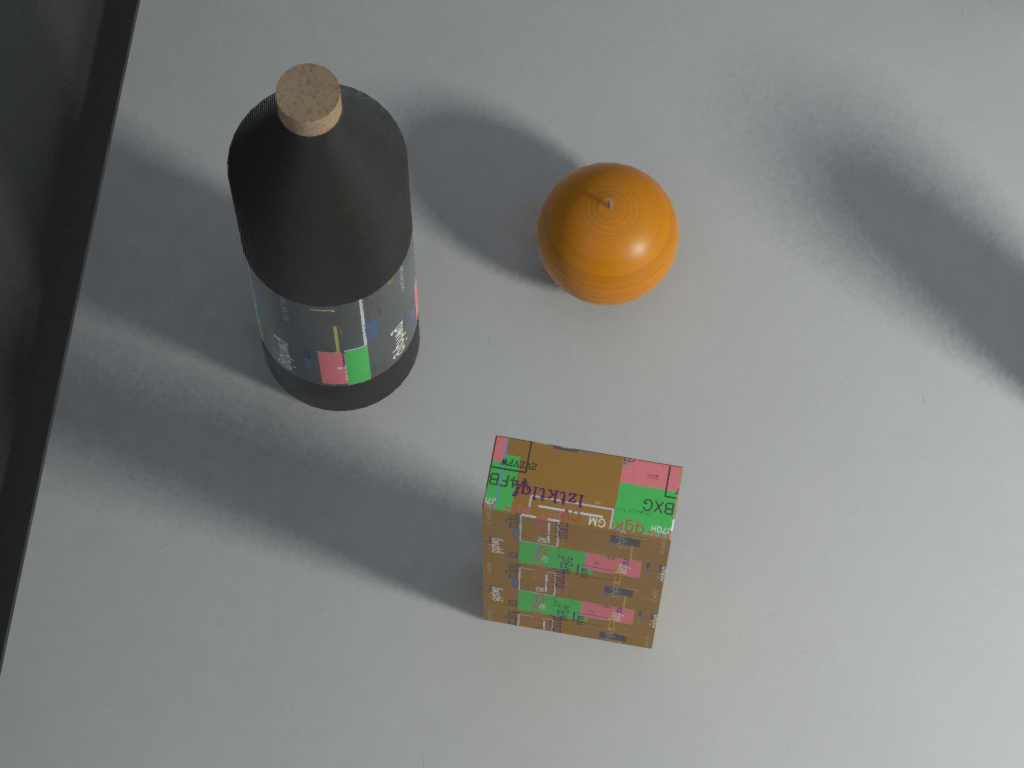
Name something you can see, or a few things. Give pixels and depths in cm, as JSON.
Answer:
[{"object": "bottle", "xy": [327, 239], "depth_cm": 143.6}]

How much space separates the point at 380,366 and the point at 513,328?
0.320ft

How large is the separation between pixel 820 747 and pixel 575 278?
0.936ft

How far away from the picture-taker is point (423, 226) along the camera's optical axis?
1.695 meters

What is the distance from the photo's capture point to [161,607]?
5.303ft

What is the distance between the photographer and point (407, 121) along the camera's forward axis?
5.637ft

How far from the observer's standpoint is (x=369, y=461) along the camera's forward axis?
1.646 m

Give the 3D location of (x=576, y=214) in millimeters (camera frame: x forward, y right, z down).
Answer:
(1622, 35, -92)

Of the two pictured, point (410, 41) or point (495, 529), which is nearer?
point (495, 529)

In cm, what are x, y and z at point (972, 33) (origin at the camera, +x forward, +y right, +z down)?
(173.9, 26.8, -20.4)

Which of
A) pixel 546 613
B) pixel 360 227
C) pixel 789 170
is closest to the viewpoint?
pixel 360 227

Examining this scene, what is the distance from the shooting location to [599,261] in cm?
162.0

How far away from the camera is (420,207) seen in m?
1.699

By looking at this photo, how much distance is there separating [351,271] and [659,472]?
0.183 metres

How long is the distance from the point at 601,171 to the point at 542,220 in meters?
0.042

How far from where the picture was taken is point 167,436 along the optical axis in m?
1.651

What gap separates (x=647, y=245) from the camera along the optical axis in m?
1.623

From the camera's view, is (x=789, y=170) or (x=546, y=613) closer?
(x=546, y=613)
